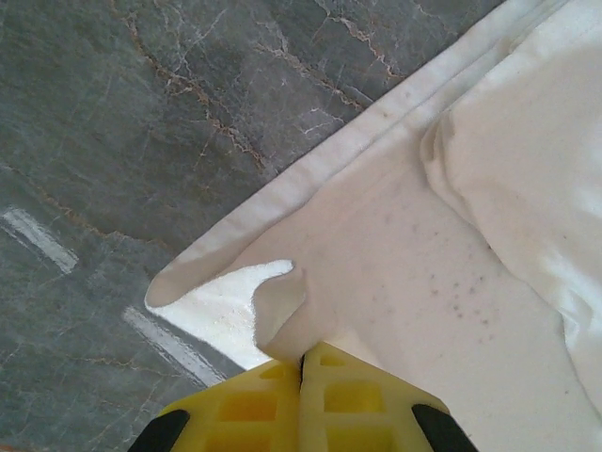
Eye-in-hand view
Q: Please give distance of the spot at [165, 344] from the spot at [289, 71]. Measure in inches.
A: 4.9in.
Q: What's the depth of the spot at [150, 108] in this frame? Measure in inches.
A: 5.0in.
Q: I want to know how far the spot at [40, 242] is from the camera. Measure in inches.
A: 5.3in.
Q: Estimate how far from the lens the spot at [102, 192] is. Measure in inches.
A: 5.3in.
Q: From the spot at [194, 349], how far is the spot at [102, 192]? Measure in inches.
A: 3.1in.
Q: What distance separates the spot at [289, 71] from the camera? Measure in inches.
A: 5.3in.
